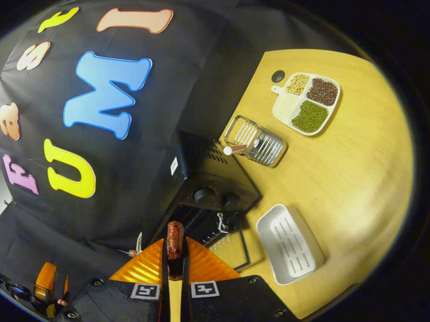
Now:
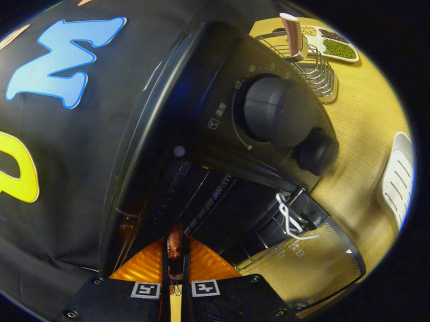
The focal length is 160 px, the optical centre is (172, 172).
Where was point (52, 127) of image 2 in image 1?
[107, 150]
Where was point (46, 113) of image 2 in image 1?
[101, 140]
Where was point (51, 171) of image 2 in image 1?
[105, 178]
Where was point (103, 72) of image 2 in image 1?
[141, 112]
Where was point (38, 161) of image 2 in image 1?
[97, 172]
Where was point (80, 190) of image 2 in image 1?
[126, 191]
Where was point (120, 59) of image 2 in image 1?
[153, 106]
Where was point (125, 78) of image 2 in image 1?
[158, 121]
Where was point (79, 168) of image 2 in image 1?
[127, 177]
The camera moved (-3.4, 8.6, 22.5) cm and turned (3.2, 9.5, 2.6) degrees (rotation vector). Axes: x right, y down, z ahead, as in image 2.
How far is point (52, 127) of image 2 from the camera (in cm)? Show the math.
Same point in image 1: (107, 150)
Lens distortion: too large to triangulate
Estimated depth ≈ 33.5 cm
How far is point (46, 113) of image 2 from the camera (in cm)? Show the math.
Same point in image 1: (101, 140)
Lens distortion: too large to triangulate
Estimated depth ≈ 30.8 cm
